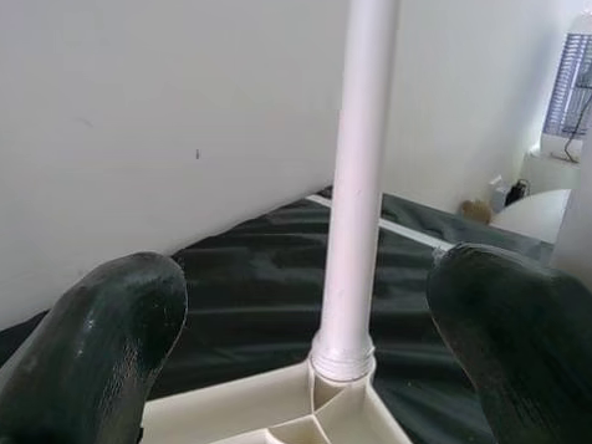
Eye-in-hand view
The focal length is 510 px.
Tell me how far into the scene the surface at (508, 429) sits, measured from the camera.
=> Approximately 75 mm.
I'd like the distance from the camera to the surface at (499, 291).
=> Approximately 81 mm.
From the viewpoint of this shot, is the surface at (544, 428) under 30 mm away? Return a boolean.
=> False
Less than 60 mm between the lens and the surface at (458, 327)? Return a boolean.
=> False
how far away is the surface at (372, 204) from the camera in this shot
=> Approximately 340 mm.
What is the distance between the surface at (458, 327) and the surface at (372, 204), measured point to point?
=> Approximately 253 mm.
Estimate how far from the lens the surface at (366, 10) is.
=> Approximately 304 mm.
